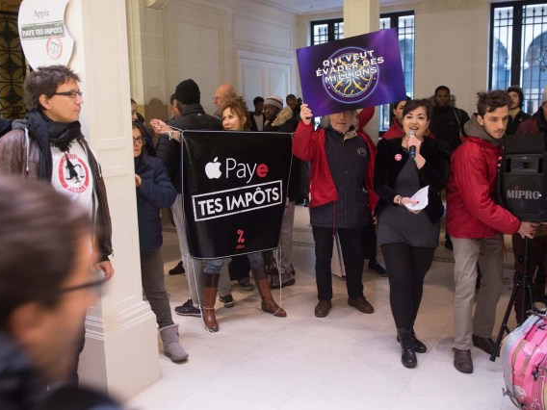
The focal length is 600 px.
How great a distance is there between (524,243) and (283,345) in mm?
1507

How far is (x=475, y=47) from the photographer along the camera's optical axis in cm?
969

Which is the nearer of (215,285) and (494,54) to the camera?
(215,285)

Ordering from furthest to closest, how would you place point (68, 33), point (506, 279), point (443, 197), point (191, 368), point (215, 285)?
point (443, 197) > point (506, 279) > point (215, 285) > point (191, 368) > point (68, 33)

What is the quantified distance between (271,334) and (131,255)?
119cm

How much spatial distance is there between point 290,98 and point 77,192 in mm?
7144

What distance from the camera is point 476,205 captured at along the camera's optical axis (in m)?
2.96

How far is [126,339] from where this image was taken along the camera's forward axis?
2875 millimetres

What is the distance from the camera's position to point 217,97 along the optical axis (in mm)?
4342

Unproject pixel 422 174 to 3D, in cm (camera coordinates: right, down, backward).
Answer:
(80, -16, -318)

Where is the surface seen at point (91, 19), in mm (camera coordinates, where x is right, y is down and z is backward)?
(-784, -801, -2597)

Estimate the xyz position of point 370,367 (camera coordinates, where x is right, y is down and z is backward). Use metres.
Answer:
(0.53, 0.88, -3.24)

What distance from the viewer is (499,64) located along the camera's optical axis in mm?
9892

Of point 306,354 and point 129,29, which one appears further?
point 129,29

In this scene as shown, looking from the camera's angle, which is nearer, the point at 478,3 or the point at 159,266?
the point at 159,266

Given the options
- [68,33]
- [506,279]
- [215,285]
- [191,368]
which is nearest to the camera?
[68,33]

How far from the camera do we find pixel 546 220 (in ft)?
9.44

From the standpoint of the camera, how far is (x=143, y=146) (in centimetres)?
345

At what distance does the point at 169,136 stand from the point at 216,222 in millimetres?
609

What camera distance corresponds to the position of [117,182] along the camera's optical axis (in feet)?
9.25

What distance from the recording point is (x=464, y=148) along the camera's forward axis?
3056mm

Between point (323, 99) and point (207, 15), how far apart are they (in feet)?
19.2

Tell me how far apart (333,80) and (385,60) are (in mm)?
320
